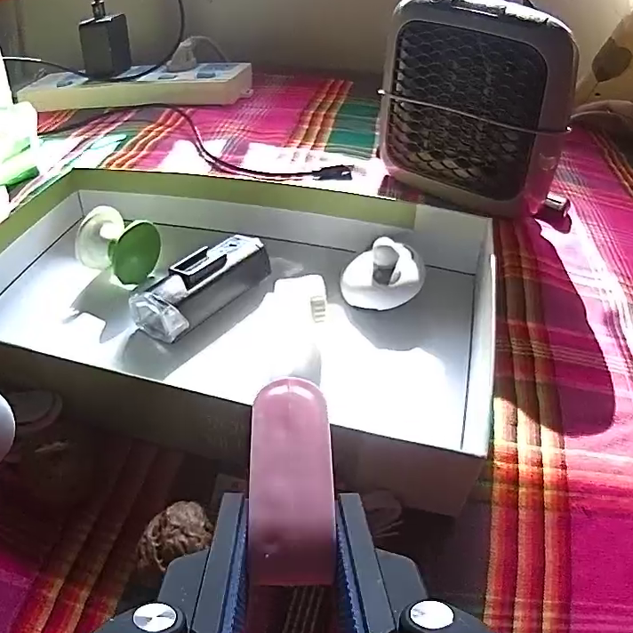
If someone wrongly assumed the white power strip and the pink clip were equally far from the camera, would they overestimate or underestimate how big the pink clip is compared with the white power strip? Answer: overestimate
If the camera faces along -z, as in OpenGL, which would have the smaller z coordinate, the white power strip or the pink clip? Answer: the white power strip
With pixel rows counted downward from the top edge, which has the smaller row number, the pink clip or the white power strip? Answer: the white power strip
Which of the pink clip or the white power strip has the larger y coordinate if y increases downward in the image? Answer: the pink clip
Which side of the image is free of the white power strip, left or right? Answer: right
